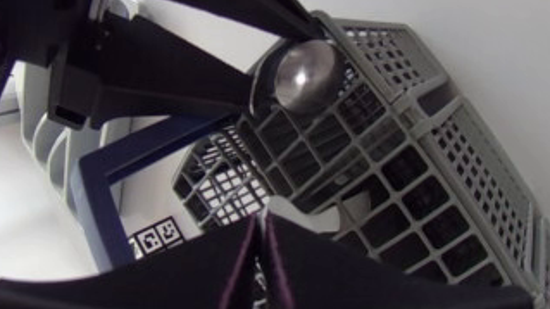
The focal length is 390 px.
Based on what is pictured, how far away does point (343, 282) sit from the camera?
5.7cm

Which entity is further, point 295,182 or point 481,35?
point 481,35

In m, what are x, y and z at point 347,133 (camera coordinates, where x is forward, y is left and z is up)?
(0.157, -0.030, 0.008)

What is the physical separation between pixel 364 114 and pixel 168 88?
0.081 meters

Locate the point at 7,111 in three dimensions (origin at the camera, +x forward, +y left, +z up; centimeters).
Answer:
(76.2, 62.8, 9.0)

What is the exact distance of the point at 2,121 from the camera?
764 millimetres

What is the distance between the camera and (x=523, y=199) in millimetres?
189

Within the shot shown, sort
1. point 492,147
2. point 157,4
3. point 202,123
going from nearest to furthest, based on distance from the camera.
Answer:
point 202,123 → point 492,147 → point 157,4

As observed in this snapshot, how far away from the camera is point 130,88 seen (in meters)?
0.148

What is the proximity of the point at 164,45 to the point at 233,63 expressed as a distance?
6.87 inches

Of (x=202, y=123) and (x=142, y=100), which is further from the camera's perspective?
(x=202, y=123)

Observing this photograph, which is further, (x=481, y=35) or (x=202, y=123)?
(x=481, y=35)

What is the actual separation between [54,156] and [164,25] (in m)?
0.322

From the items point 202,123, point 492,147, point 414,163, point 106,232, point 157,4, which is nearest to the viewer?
point 106,232

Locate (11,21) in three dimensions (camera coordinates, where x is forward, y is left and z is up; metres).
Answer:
(0.103, 0.088, 0.043)

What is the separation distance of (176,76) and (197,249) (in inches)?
4.09

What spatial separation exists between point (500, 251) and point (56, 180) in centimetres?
62.3

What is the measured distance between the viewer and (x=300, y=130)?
0.170m

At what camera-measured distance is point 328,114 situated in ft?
0.522

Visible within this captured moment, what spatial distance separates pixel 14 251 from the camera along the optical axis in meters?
0.729

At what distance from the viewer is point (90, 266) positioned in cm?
73.7

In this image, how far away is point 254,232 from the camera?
0.313 ft

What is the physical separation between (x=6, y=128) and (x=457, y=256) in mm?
1324
